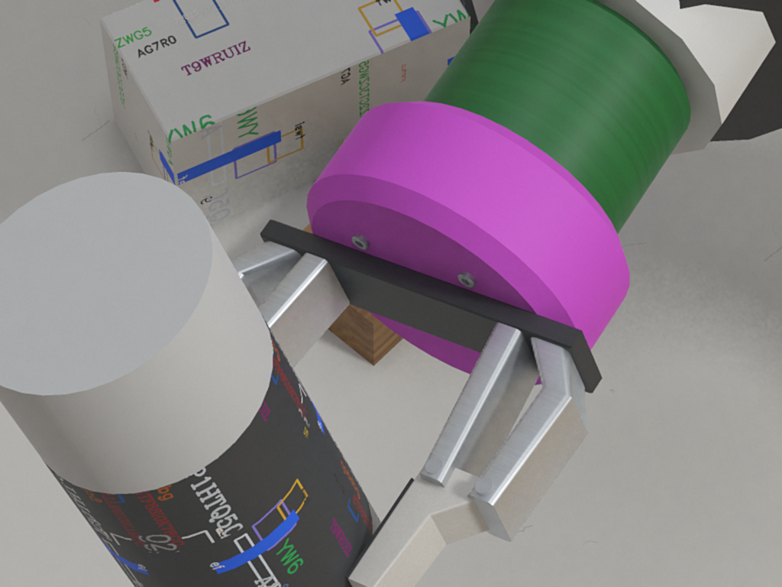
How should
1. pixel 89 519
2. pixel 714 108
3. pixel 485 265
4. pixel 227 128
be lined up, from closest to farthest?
pixel 89 519 → pixel 485 265 → pixel 714 108 → pixel 227 128

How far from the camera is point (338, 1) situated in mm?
1067

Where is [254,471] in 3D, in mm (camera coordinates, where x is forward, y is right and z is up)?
(643, -31, -40)

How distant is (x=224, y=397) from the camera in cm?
62.5

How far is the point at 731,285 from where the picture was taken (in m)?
1.08

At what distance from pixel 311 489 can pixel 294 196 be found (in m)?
0.45

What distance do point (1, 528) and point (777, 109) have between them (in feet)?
1.19

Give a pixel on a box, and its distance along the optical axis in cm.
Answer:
(265, 85), 104.7 cm

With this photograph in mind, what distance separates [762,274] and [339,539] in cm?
43.6

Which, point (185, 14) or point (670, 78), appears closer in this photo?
point (670, 78)

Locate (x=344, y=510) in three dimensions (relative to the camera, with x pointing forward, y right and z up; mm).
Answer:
(682, -11, -52)

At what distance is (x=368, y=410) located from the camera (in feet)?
3.46

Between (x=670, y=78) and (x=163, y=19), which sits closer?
(x=670, y=78)

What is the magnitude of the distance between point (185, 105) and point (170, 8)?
1.74 inches

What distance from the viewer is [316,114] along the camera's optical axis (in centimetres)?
106.7

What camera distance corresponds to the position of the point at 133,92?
1.06 m

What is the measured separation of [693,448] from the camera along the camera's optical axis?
1.05m

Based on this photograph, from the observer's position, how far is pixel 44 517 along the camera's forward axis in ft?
3.38
